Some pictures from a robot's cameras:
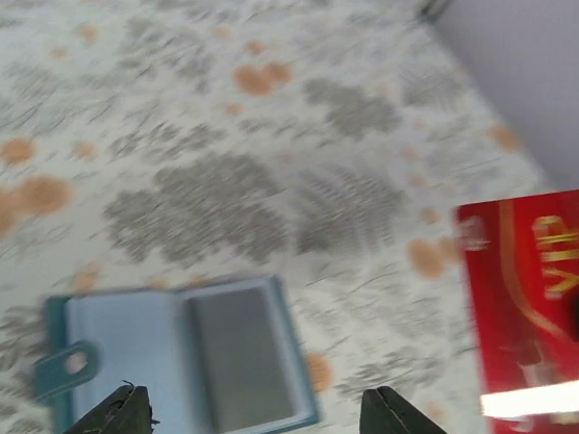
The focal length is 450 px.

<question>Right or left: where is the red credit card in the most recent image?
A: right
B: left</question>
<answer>A</answer>
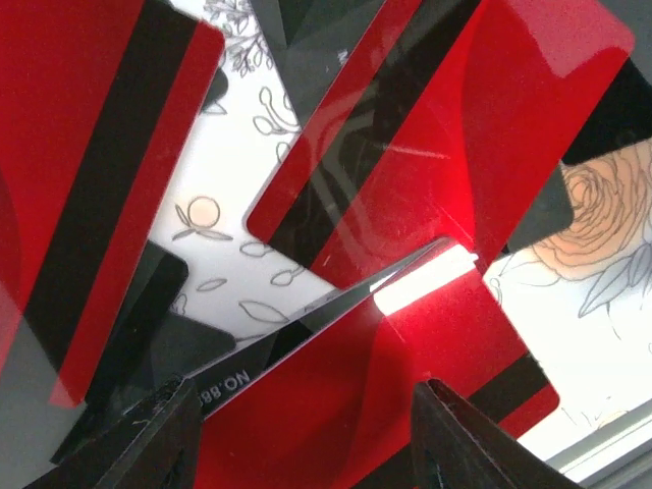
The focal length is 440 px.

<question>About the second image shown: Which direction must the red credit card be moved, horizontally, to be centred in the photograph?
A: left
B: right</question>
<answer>A</answer>
